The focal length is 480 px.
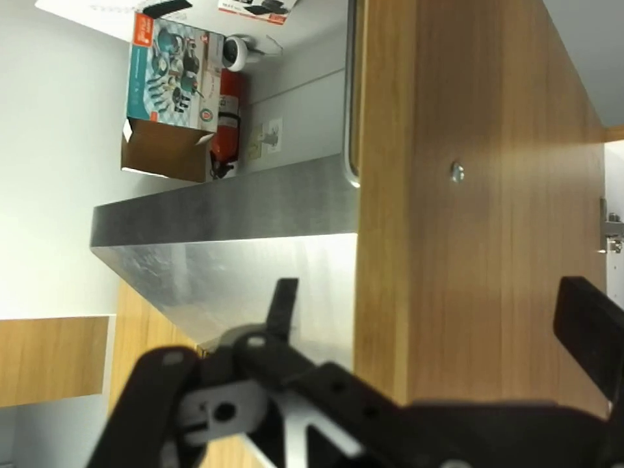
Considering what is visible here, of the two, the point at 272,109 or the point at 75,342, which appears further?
the point at 75,342

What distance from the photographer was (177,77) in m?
1.327

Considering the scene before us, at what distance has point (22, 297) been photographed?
147.1cm

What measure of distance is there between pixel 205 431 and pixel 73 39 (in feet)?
5.576

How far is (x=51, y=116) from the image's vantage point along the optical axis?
1.496m

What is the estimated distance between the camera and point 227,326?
33.80 inches

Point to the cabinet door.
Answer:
(498, 214)

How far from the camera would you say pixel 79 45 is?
152.0cm

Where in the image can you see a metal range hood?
(225, 214)

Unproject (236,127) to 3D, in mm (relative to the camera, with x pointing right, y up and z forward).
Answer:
(-245, 351, 1579)

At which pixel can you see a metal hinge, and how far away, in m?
[615,230], 0.501 m

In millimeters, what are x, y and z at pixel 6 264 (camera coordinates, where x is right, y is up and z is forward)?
(-904, -90, 1456)

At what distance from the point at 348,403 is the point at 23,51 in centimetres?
173.8

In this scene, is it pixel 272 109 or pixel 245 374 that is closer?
pixel 245 374

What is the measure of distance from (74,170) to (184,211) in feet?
3.441

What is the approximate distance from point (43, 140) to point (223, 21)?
670 mm

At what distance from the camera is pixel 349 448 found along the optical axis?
3.14 inches

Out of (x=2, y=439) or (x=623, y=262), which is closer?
(x=623, y=262)

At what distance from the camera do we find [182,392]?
0.100 meters

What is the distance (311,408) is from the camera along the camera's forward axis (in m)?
0.087
